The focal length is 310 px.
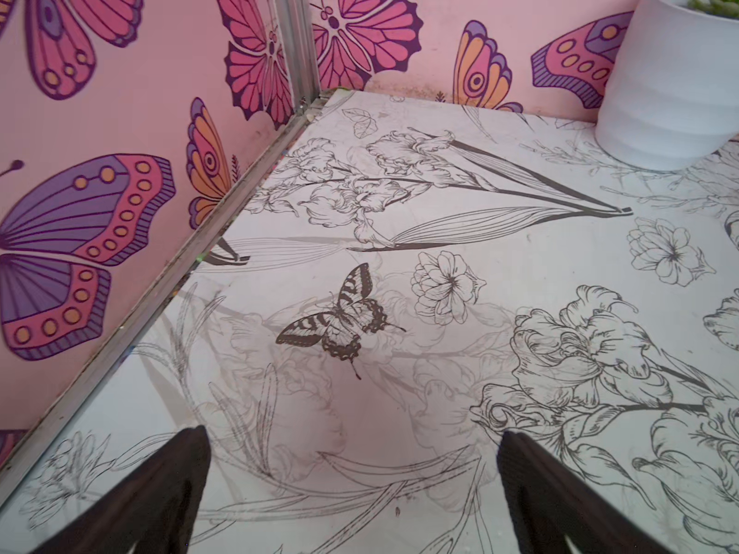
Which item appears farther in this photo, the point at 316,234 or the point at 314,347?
the point at 316,234

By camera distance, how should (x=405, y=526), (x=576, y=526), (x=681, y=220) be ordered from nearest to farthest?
(x=576, y=526), (x=405, y=526), (x=681, y=220)

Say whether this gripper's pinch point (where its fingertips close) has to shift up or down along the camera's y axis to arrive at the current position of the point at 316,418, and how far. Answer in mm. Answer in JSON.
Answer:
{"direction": "down", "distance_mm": 35}

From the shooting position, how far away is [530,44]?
358mm

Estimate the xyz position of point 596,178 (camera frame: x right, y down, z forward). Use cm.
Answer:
(21.7, -8.9, 30.8)

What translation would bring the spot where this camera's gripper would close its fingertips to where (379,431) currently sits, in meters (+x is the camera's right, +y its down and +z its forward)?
(0.010, 0.039, 0.096)

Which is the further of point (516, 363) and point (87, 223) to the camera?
point (87, 223)

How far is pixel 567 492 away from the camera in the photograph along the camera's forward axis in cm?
7.1

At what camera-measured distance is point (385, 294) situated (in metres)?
0.24

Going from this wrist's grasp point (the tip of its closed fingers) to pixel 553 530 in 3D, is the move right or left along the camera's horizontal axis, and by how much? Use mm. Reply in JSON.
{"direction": "right", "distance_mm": 50}

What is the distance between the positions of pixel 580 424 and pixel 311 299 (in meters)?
0.19

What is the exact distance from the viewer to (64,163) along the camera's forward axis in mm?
216

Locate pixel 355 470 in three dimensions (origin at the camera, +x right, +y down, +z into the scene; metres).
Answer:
(-0.009, 0.104, 0.181)

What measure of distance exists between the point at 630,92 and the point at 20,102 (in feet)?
1.51

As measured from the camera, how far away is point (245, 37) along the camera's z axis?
1.158 feet

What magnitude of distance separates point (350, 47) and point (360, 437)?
17.92 inches

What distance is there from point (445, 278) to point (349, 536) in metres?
0.17

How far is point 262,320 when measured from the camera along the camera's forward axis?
0.24 meters

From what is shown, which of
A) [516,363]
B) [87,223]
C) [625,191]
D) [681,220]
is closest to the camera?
[516,363]

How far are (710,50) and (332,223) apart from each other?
0.978ft

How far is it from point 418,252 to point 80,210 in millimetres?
273

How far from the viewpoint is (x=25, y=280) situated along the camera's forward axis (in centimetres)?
21.1

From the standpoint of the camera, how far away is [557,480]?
2.91 inches

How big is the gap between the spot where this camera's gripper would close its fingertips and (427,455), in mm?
107

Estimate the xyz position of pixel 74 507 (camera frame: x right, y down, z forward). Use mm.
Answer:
(-170, 125, 173)

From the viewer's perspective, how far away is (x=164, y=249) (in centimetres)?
32.0
